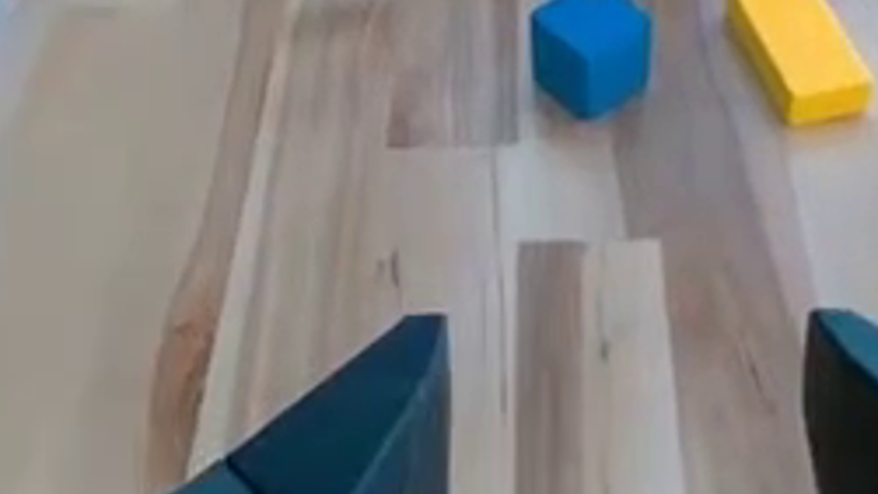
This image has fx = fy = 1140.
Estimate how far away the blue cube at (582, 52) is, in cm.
38.0
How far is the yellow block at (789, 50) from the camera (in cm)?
39.6
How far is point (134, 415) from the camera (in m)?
0.314
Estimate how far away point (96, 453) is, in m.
0.307
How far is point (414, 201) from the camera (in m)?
0.363
